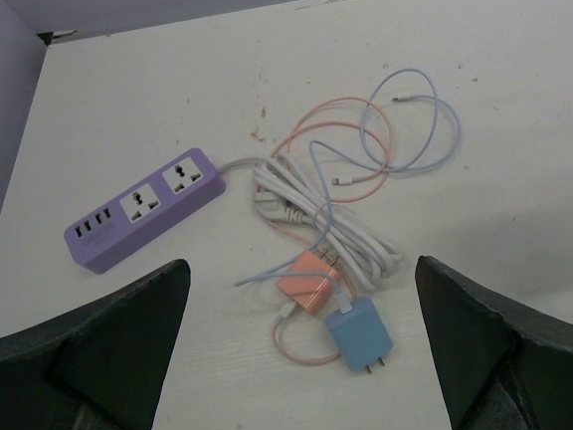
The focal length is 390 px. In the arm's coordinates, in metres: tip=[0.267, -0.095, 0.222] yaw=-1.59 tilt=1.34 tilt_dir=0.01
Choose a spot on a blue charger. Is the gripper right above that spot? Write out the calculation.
Blue charger: pixel (361, 337)
Going straight down, the gripper lands at: (336, 338)
Offset right in the image ≈ 0.020 m
Offset up in the image ≈ 0.000 m
Image right, in the arm's axes = (cos(yaw), sin(yaw)) = (cos(-1.59), sin(-1.59)) = (-0.019, -1.000)
Image up, in the arm's axes = (-sin(yaw), cos(yaw)) = (1.000, -0.019)
Move = offset right × image right + offset up × image up = 0.020 × (-0.019, -1.000) + 0.000 × (1.000, -0.019) = (0.000, -0.020) m
Goal = tip + move = (0.267, -0.095) + (0.000, -0.020) = (0.267, -0.115) m
Length of the move = √(0.000² + (-0.020)²) = 0.02000 m
Lined up (within 0.02 m)? 0.02000 ≥ 0.02, so no
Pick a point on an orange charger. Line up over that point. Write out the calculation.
Orange charger: pixel (310, 291)
Going straight down, the gripper lands at: (336, 338)
Offset right in the image ≈ -0.022 m
Offset up in the image ≈ 0.042 m
Image right, in the arm's axes = (cos(yaw), sin(yaw)) = (cos(-1.59), sin(-1.59)) = (-0.019, -1.000)
Image up, in the arm's axes = (-sin(yaw), cos(yaw)) = (1.000, -0.019)
Move = offset right × image right + offset up × image up = -0.022 × (-0.019, -1.000) + 0.042 × (1.000, -0.019) = (0.042, 0.021) m
Goal = tip + move = (0.267, -0.095) + (0.042, 0.021) = (0.309, -0.074) m
Length of the move = √(0.042² + 0.021²) = 0.047 m
Lined up before the move (within 0.02 m)? 0.047 ≥ 0.02, so no
